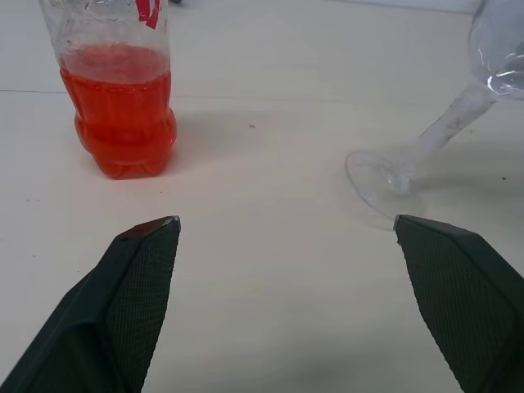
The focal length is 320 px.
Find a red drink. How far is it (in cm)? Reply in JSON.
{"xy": [117, 83], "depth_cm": 17.0}
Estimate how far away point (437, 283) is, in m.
0.079
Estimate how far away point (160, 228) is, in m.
0.087
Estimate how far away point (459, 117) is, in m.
0.206
